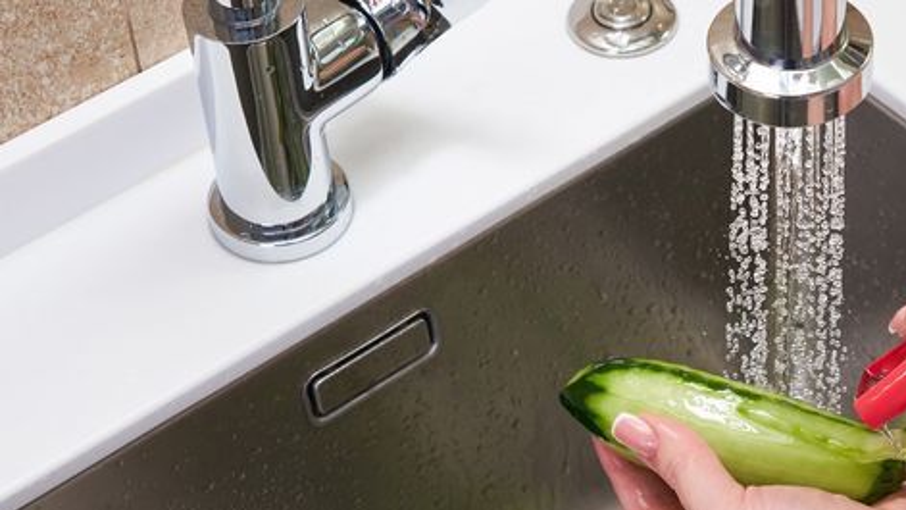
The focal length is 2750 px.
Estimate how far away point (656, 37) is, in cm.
131.4
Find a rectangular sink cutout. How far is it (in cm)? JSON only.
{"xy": [372, 366], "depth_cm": 125.7}
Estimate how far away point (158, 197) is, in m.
1.248
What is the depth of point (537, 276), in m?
1.295
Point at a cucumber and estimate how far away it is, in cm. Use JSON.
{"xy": [756, 428], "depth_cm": 114.8}
